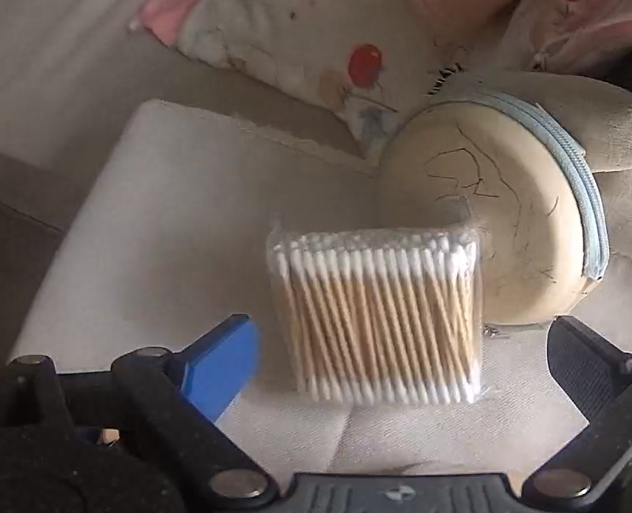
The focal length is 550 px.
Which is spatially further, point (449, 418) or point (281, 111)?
point (281, 111)

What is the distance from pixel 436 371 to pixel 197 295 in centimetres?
12.2

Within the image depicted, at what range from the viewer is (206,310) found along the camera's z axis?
10.28 inches

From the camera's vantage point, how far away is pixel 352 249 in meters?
0.19

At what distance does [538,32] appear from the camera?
0.20 m

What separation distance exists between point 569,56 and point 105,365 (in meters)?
0.25

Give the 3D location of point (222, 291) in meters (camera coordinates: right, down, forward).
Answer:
(-0.046, 0.017, 0.264)

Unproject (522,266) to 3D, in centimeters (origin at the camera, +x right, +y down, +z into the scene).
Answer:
(7.3, 0.4, 18.5)

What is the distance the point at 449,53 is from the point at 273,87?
0.14 m

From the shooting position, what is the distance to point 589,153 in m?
0.18

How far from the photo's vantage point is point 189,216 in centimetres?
28.0

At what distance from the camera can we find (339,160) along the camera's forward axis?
0.28 m

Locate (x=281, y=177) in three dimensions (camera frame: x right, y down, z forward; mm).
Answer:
(-18, -40, 281)

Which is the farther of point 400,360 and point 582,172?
point 400,360

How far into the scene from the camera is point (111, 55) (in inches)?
16.41

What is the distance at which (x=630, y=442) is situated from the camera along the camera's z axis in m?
0.06

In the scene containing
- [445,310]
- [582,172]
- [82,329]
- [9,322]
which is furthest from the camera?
[9,322]

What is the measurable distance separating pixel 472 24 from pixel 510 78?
0.08 meters

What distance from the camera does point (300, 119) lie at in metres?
0.37

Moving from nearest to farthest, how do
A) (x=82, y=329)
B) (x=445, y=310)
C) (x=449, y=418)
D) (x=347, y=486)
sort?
(x=347, y=486), (x=445, y=310), (x=449, y=418), (x=82, y=329)

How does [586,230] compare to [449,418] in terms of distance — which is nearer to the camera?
[586,230]

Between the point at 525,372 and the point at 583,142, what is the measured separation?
0.11 meters

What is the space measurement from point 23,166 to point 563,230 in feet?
1.42
